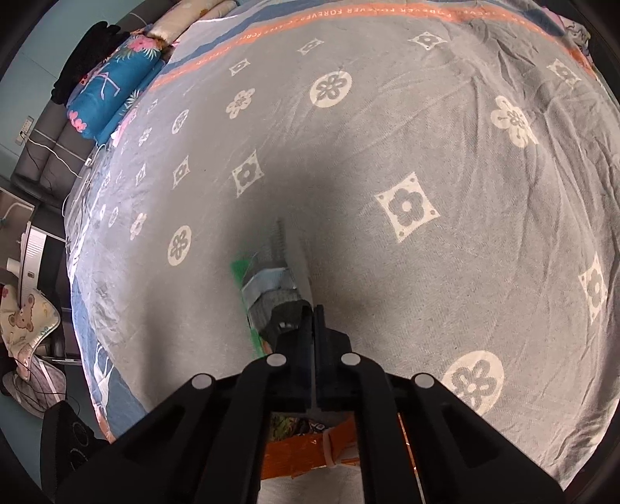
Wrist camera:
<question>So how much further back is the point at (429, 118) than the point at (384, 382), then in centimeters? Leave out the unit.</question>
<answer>7</answer>
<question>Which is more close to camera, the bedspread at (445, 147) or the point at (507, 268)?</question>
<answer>point at (507, 268)</answer>
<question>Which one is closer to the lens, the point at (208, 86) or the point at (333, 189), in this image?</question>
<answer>point at (333, 189)</answer>
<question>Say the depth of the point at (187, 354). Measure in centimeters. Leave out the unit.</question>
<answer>19</answer>
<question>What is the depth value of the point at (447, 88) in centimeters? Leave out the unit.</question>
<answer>13</answer>
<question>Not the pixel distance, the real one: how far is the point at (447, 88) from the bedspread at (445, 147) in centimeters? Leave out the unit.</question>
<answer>6</answer>
